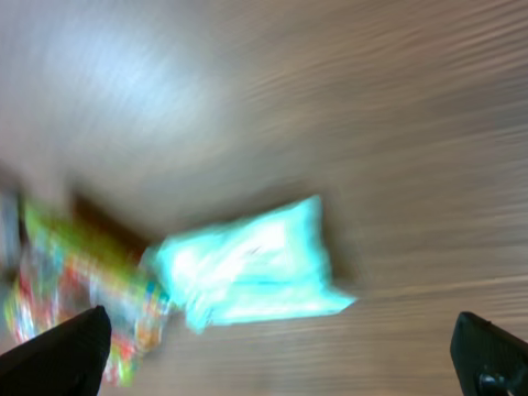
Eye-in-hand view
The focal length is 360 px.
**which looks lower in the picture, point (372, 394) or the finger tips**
In the picture, point (372, 394) appears lower than the finger tips.

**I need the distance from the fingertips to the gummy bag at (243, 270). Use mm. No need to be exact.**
I'd put it at 138mm.

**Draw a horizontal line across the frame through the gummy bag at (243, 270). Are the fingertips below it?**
Yes.

